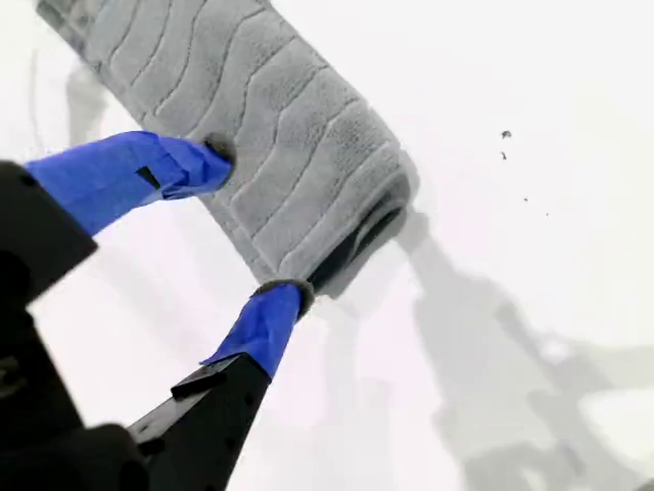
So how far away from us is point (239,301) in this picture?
10.2 in
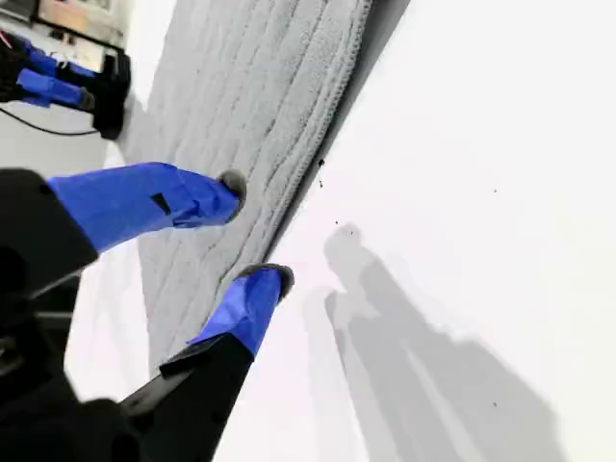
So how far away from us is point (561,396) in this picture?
3.6 in
